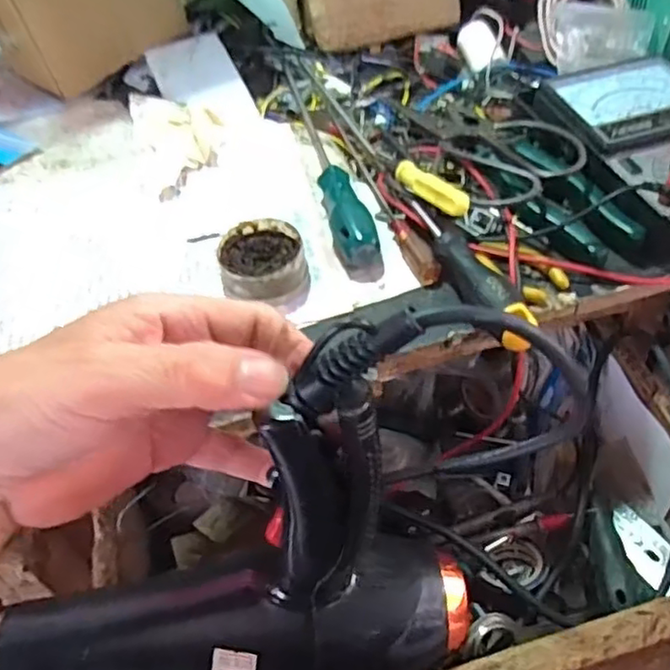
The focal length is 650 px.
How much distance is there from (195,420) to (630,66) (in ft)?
1.407

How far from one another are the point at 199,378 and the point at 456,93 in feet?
1.398

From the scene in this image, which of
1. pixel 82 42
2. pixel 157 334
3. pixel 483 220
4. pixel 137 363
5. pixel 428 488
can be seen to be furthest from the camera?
pixel 82 42

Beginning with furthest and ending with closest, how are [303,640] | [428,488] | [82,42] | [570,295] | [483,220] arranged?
[82,42]
[428,488]
[483,220]
[570,295]
[303,640]

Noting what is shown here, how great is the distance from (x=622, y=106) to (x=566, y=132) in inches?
1.88

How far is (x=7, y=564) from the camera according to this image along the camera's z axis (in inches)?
15.93

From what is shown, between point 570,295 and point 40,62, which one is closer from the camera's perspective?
point 570,295

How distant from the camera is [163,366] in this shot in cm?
21.9

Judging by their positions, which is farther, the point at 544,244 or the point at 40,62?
the point at 40,62

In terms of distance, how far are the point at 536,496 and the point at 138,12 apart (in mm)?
524

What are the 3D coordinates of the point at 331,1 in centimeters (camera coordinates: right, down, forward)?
(-0.3, -29.0, 57.2)

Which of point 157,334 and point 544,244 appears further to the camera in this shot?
point 544,244

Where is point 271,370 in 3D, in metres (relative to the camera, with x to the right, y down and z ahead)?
(-0.022, 0.012, 0.232)

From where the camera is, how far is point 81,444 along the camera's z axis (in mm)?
238

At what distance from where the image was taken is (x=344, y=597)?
32.5 cm

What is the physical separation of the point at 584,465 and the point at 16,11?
1.851 feet

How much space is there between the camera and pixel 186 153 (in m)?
0.516

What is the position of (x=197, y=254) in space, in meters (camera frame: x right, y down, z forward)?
(-0.094, -0.055, 0.457)

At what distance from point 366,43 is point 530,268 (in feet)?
0.973

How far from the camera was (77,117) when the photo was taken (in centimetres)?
57.9

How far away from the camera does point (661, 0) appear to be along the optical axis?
1.748ft

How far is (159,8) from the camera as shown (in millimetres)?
589

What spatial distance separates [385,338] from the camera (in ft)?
0.765
